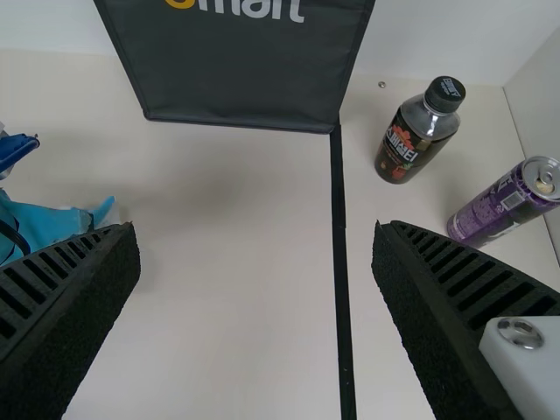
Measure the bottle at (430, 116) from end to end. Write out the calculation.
Actual size ≈ 16.5 cm
Edges: (378, 173), (461, 83)
Apparent size = sqrt((461 - 378)^2 + (173 - 83)^2) = 122 px
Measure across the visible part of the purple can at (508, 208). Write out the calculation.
Actual size ≈ 5.4 cm
Edges: (495, 182), (517, 225)
Apparent size = sqrt((517 - 495)^2 + (225 - 182)^2) = 48 px
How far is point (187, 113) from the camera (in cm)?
51.9
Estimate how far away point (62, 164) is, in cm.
48.5
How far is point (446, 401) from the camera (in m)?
0.07
